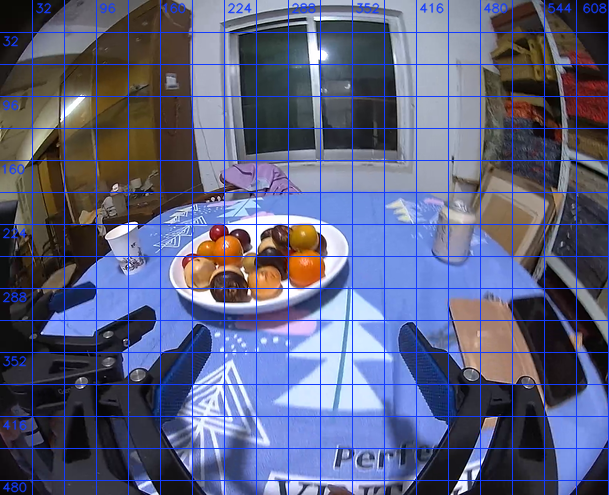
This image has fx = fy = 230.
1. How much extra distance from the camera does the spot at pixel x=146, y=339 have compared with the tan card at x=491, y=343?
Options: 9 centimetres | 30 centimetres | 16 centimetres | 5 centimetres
5 centimetres
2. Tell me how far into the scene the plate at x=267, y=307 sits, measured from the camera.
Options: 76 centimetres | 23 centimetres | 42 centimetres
23 centimetres
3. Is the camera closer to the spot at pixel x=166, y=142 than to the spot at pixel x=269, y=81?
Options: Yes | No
Yes
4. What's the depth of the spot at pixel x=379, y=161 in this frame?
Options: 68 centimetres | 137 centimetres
137 centimetres
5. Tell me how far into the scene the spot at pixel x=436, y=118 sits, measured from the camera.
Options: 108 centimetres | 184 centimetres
108 centimetres
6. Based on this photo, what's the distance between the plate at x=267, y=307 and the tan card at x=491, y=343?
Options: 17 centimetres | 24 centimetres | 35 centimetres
24 centimetres
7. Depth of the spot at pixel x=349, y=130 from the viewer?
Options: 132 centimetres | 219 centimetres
132 centimetres
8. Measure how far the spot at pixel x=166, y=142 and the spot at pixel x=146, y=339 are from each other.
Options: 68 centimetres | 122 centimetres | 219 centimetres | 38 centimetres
122 centimetres
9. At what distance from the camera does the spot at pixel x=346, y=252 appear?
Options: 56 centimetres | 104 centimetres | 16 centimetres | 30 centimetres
30 centimetres
